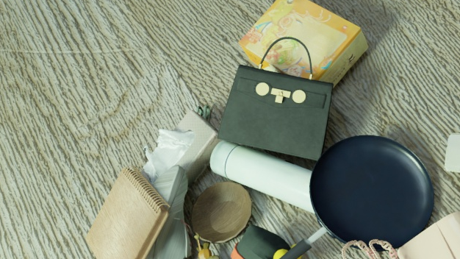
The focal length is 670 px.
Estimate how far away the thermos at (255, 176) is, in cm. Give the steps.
Edge pixels: (211, 151), (309, 191)
Physical size across the view ≈ 18.2 cm
Apparent size = √((309 − 211)² + (191 − 151)²) = 106 px
Depth = focal length × physical size / apparent size = 670 × 18.2 / 106 = 115.0 cm
